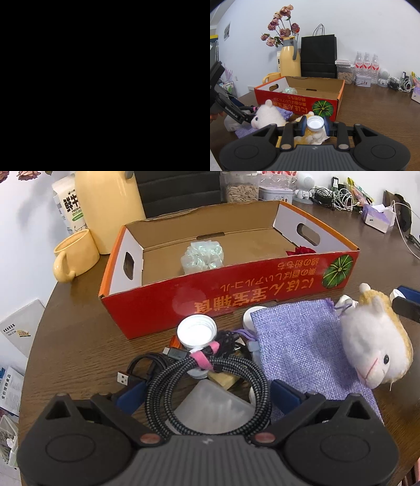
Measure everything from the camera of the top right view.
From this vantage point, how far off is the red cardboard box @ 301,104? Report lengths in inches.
About 10.9 in.

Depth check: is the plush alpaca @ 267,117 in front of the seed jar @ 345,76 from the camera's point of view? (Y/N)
Y.

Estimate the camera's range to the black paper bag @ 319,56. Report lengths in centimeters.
About 62.9 cm.

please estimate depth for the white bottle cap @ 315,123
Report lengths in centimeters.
About 12.1 cm.

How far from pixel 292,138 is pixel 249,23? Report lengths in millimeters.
About 1504 mm.

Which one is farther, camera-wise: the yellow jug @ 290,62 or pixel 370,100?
The yellow jug @ 290,62.

